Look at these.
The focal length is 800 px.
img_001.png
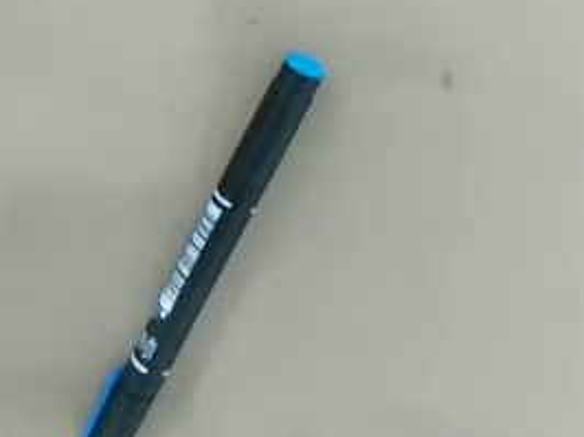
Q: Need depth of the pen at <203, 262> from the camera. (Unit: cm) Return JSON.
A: {"result_cm": 18.7}
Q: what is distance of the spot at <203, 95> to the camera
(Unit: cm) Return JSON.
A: {"result_cm": 17.7}
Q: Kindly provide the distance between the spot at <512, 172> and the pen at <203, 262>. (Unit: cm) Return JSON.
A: {"result_cm": 7.6}
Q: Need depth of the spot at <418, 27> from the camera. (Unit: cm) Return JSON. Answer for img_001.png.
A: {"result_cm": 16.8}
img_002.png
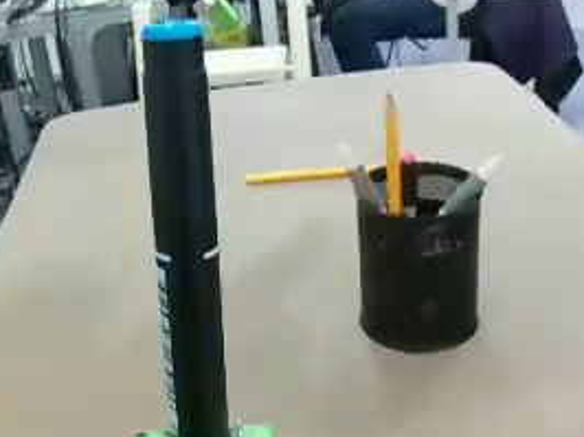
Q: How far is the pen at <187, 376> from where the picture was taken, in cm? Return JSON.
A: {"result_cm": 13.0}
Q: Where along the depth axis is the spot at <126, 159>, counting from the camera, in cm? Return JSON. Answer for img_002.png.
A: {"result_cm": 84.1}
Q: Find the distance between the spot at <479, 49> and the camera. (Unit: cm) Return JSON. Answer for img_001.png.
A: {"result_cm": 16.9}
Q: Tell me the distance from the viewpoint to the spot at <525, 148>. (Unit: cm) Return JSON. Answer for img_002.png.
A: {"result_cm": 78.4}
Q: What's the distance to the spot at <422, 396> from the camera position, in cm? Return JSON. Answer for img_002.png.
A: {"result_cm": 46.6}
